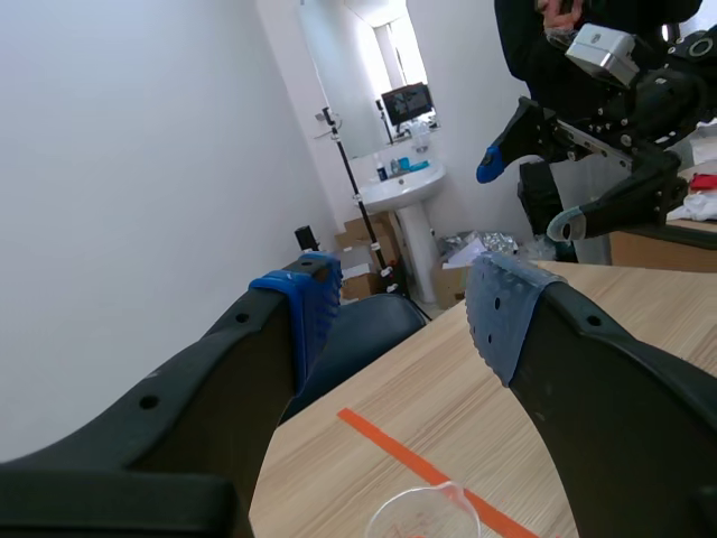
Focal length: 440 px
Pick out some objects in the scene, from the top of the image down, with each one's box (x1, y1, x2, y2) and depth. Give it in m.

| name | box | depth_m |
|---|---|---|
| black tripod stand | [323, 108, 431, 321] | 2.401 |
| white pedestal sink | [360, 161, 446, 303] | 2.291 |
| cardboard box | [344, 212, 401, 256] | 2.793 |
| cardboard box | [335, 226, 400, 268] | 2.660 |
| cardboard box | [432, 260, 471, 309] | 2.565 |
| cardboard box | [342, 265, 382, 300] | 2.422 |
| dark blue chair | [282, 295, 426, 423] | 0.830 |
| clear plastic cup | [365, 482, 481, 538] | 0.371 |

